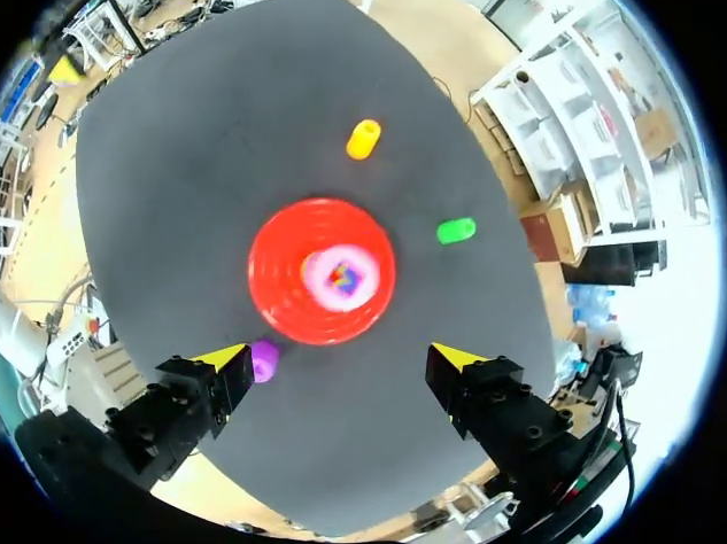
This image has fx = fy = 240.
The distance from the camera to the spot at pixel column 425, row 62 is 110.6 cm.
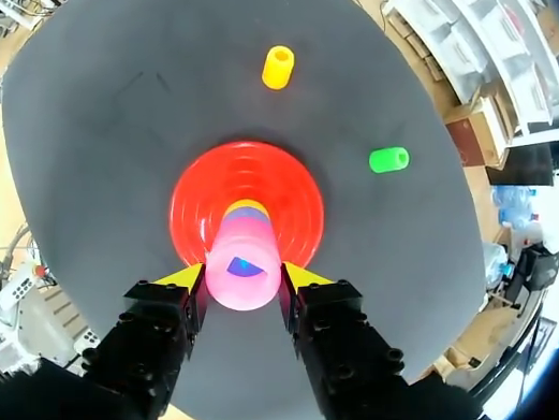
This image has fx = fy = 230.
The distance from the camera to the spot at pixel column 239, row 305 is 10.9 cm.
